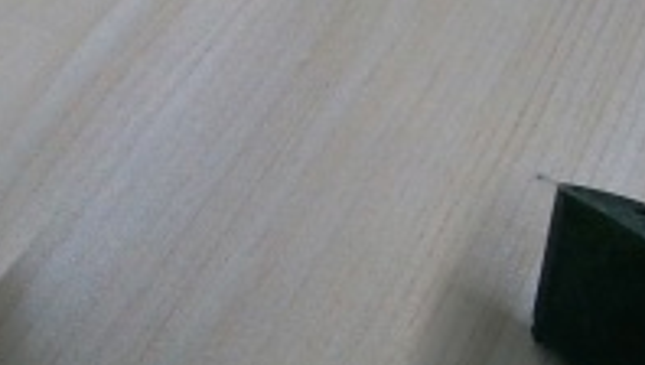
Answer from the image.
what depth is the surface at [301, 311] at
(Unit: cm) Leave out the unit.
10.5
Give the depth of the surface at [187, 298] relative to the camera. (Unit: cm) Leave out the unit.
10.3
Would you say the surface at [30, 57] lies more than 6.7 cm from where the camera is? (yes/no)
yes
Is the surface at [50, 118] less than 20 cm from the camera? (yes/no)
yes
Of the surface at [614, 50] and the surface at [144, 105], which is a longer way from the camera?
surface at [614, 50]
